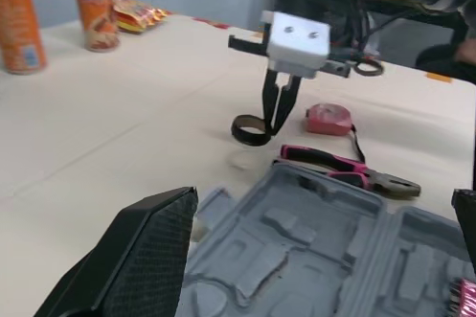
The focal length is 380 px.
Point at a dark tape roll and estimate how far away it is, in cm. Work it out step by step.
Pixel: (254, 139)
Edge pixels: (251, 115), (251, 145)
Span in the image = 145 - 115 = 30 px
True span ~ 3.5 cm
Distance from the camera = focal length * true span / span in the image = 380 * 3.5 / 30 = 44.3 cm
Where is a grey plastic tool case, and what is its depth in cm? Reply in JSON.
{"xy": [309, 283], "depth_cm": 28.4}
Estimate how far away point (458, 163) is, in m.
0.456
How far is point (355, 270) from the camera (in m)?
0.291
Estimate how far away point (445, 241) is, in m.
0.335
